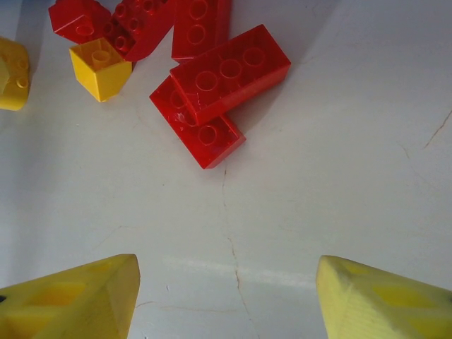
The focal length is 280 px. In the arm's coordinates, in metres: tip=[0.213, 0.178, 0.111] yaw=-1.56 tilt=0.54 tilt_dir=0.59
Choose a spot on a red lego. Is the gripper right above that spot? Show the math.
Red lego: at (201, 22)
Going straight down, the gripper lands at: (273, 216)
Offset right in the picture ≈ -0.043 m
Offset up in the picture ≈ 0.124 m
Picture right, in the arm's axes = (cos(yaw), sin(yaw)) = (cos(-1.56), sin(-1.56)) = (0.011, -1.000)
Picture up, in the arm's axes = (-sin(yaw), cos(yaw)) = (1.000, 0.011)
Move = offset right × picture right + offset up × picture up = -0.043 × (0.011, -1.000) + 0.124 × (1.000, 0.011) = (0.124, 0.044) m
New position = tip + move = (0.213, 0.178) + (0.124, 0.044) = (0.337, 0.222) m
Length of the move = √(0.124² + 0.044²) = 0.132 m
Lined up (within 0.02 m)? 0.132 ≥ 0.02, so no
